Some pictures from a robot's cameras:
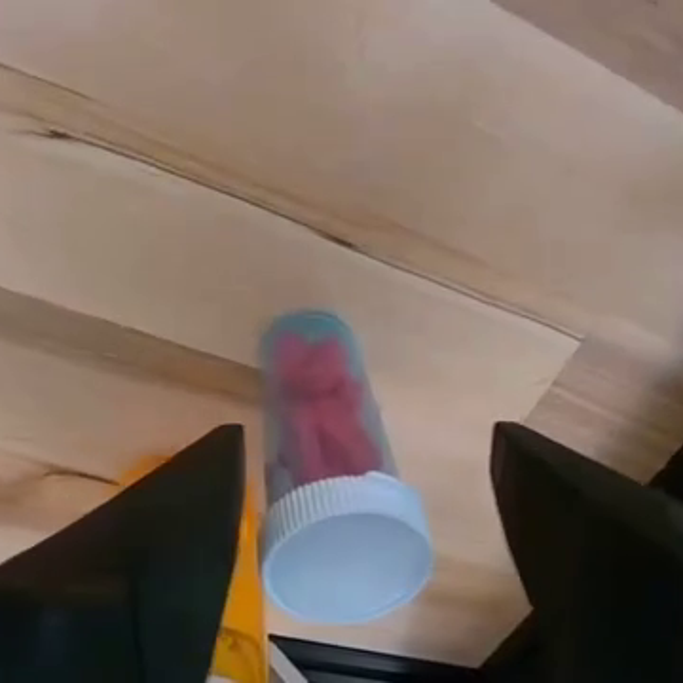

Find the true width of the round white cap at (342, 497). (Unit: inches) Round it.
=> 1 inch
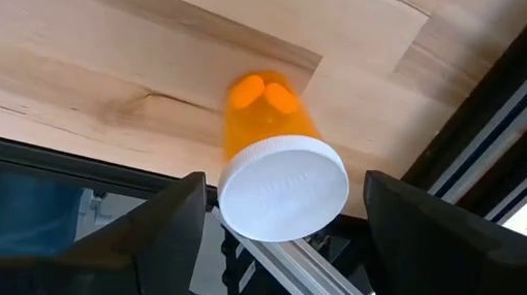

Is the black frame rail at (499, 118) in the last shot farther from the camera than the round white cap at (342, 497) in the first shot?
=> yes
